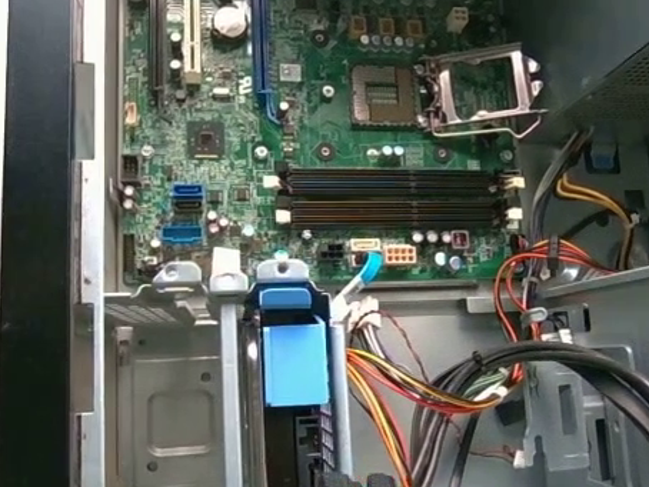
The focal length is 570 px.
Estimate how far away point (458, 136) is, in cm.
35.9
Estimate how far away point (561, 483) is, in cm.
32.8
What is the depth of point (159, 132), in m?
0.33
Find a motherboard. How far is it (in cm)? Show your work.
Pixel: (286, 66)
Endpoints: (123, 104), (512, 104)
Apparent size = 512 - 123 = 389 px
True size ~ 24.2 cm
Depth = focal length * true size / apparent size = 570 * 24.2 / 389 = 35.5 cm
